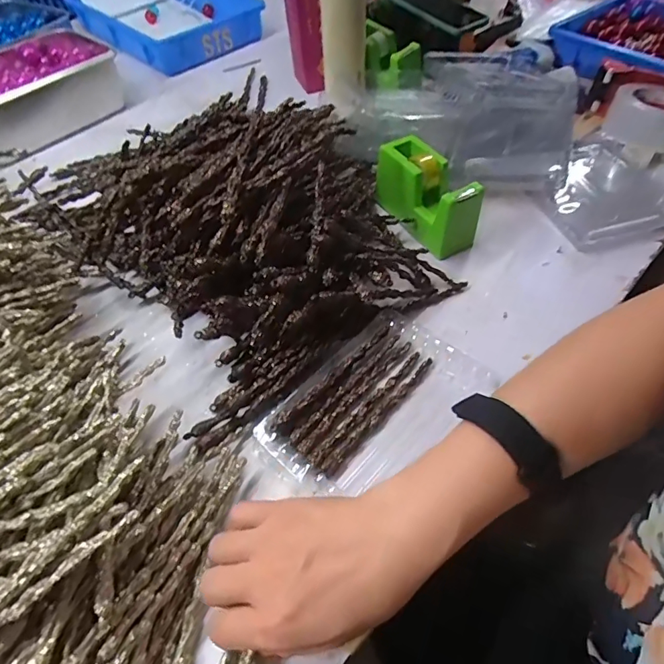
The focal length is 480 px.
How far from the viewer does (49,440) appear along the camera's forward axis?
0.308 metres

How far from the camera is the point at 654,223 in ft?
1.780

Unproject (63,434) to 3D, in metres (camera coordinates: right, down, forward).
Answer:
(-0.177, 0.067, 0.314)

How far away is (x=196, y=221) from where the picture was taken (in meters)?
0.417

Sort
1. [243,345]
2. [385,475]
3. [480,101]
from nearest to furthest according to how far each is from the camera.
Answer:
[385,475], [243,345], [480,101]

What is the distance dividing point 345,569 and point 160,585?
131 millimetres

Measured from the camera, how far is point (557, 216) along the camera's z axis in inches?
22.29

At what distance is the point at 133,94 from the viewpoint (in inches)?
31.26

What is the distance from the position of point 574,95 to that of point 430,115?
20.0cm

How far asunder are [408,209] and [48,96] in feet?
1.862

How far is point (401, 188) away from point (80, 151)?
494 mm

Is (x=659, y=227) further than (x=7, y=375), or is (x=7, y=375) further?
(x=659, y=227)

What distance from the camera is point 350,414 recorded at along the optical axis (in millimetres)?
408

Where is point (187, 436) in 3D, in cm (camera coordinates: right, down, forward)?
(-12.0, 8.7, 39.8)

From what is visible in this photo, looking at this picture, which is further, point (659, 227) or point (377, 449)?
point (659, 227)

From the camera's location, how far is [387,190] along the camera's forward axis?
22.48 inches

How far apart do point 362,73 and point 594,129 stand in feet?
1.122

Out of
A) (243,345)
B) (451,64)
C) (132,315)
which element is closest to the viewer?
(243,345)

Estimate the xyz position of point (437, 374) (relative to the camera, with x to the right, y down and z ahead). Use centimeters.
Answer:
(9.6, 3.9, 43.3)

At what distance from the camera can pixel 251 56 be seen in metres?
0.843

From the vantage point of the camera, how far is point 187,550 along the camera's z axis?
1.074ft

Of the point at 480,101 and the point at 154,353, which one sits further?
the point at 480,101

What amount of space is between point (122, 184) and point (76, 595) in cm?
33.1
